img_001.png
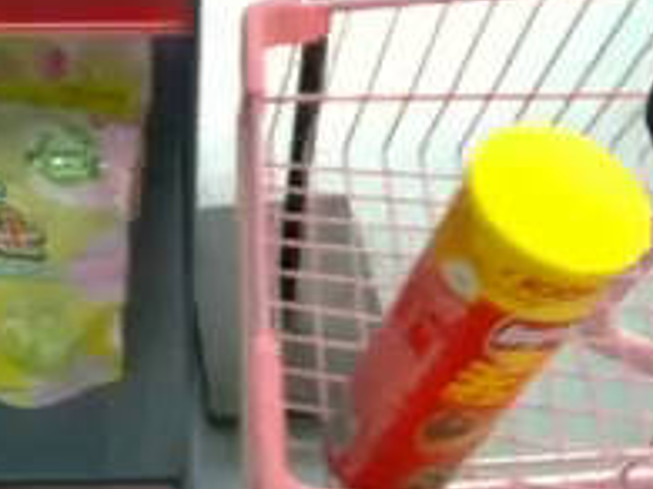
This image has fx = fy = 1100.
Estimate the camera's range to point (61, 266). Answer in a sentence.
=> The camera sees point (61, 266) at a depth of 23.8 inches.
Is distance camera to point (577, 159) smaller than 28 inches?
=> Yes.
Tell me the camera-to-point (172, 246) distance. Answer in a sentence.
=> The camera sees point (172, 246) at a depth of 29.3 inches.
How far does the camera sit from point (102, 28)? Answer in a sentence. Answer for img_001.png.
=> In camera coordinates, point (102, 28) has a depth of 13.5 inches.
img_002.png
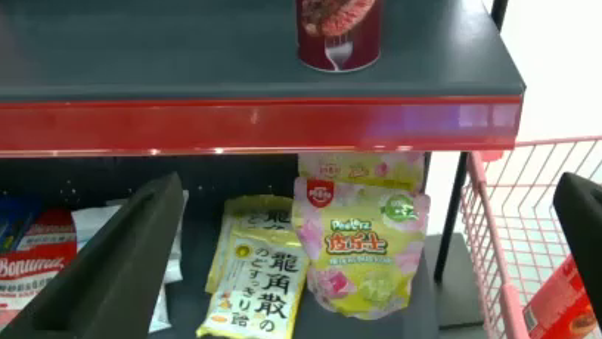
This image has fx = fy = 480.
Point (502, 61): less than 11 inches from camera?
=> No.
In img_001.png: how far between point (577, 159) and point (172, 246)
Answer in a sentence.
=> From point (577, 159) to point (172, 246) it is 14.4 inches.
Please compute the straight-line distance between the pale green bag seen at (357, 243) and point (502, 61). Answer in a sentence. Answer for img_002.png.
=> The segment joining the pale green bag seen at (357, 243) and point (502, 61) has a length of 12.3 inches.
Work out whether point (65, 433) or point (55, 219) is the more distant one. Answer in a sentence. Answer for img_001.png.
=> Of the two, point (65, 433) and point (55, 219), the farther is point (65, 433).
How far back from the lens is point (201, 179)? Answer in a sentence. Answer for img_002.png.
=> Looking through the camera, point (201, 179) is about 33.1 inches away.
